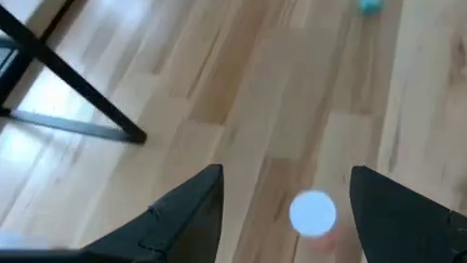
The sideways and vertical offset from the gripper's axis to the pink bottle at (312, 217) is 0.02 meters to the right and 0.06 meters down.
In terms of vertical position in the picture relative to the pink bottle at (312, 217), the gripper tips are further up.
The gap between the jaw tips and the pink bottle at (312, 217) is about 0.09 meters.
